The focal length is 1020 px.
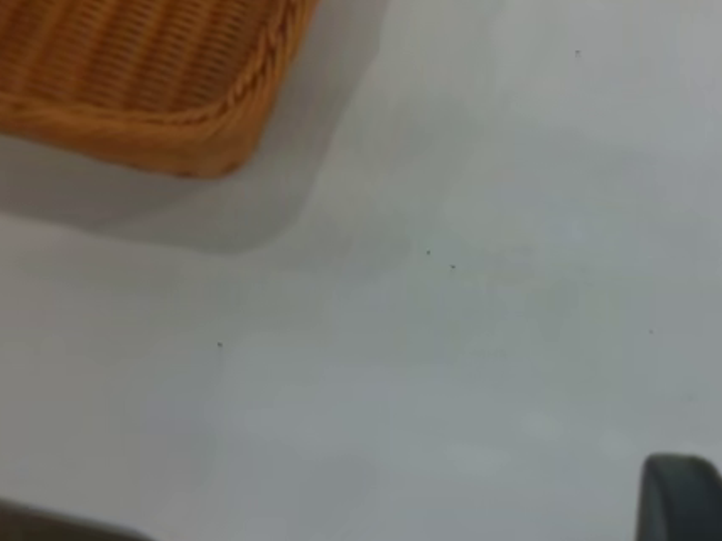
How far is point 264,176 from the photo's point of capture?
498 millimetres

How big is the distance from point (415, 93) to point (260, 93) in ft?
0.361

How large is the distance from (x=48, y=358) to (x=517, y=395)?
8.17 inches

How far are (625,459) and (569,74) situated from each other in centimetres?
19.9

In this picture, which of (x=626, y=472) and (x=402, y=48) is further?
(x=402, y=48)

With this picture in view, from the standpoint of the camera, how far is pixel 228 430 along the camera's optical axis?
44.3cm

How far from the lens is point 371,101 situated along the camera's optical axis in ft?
1.689

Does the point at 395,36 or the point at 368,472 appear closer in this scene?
the point at 368,472

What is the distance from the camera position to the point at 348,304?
1.530 ft

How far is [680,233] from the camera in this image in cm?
47.5

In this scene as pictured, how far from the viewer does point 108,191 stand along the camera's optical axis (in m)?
0.498

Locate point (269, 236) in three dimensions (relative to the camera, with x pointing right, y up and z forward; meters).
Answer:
(-0.043, 0.016, 0.483)

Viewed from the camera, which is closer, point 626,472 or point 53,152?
point 626,472

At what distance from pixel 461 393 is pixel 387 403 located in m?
0.033

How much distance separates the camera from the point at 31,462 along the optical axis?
1.446ft

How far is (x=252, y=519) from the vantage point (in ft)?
1.396

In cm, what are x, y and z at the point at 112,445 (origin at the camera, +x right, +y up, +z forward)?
(-10.6, -7.5, 44.3)

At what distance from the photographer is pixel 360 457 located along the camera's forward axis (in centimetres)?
43.5

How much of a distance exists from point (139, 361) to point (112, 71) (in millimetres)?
149

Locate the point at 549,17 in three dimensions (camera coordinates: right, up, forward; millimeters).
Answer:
(98, 132, 534)

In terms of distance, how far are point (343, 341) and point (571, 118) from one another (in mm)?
162
